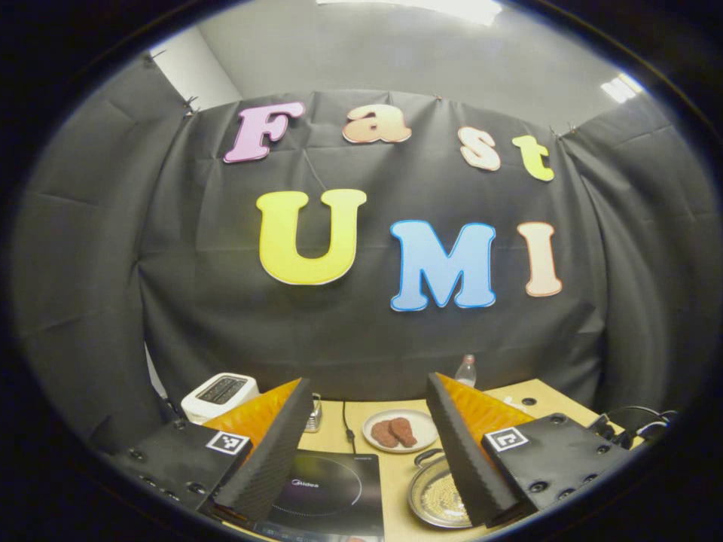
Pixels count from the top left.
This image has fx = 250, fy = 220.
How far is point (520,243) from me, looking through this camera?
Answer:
74.0 cm
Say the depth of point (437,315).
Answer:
72.4 cm
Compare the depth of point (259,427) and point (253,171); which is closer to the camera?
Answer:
Point (259,427)
